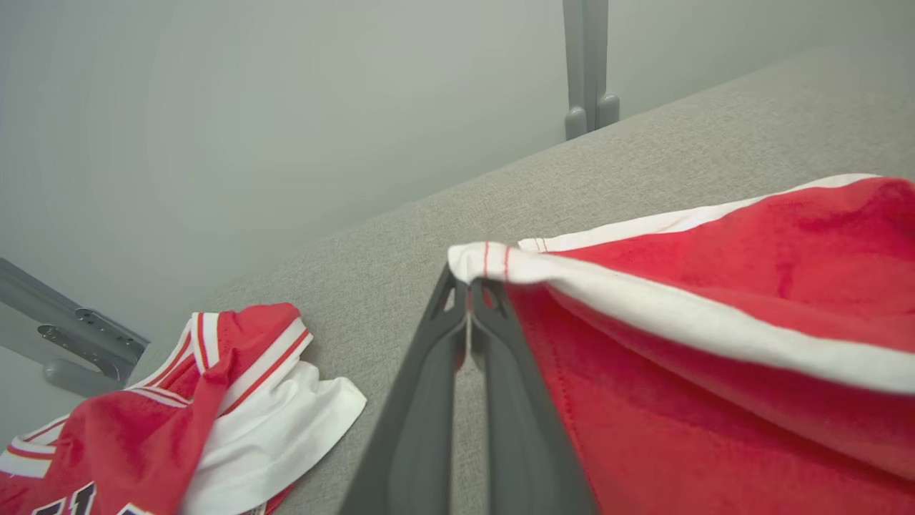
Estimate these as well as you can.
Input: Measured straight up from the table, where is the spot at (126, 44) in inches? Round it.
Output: 9 inches
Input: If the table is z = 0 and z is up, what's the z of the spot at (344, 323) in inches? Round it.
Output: 0 inches
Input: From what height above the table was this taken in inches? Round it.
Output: 7 inches
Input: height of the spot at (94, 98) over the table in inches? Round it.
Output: 7 inches
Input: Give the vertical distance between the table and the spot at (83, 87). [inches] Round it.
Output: 8 inches
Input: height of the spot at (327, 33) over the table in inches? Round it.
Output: 6 inches
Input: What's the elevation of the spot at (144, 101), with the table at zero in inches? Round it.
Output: 6 inches
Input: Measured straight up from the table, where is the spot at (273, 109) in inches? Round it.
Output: 3 inches
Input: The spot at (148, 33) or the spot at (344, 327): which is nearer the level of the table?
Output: the spot at (344, 327)
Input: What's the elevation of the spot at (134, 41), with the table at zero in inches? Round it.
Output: 9 inches
